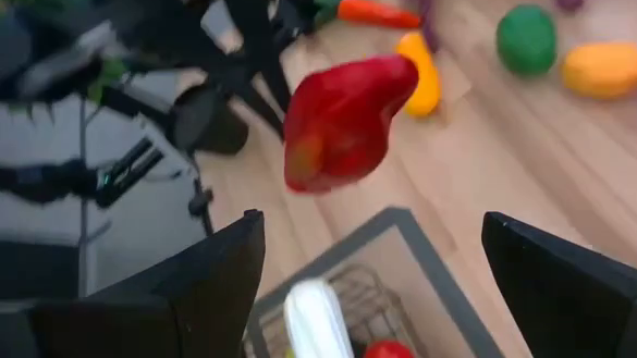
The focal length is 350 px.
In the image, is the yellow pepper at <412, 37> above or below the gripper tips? above
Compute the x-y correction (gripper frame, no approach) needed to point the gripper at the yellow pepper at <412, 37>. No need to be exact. right 76 mm, then up 50 mm
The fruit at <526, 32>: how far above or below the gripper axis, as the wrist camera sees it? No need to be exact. up 58 mm
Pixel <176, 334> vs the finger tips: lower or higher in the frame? lower
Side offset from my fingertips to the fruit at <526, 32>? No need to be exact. right 187 mm
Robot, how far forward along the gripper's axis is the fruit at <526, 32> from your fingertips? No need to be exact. 319 mm
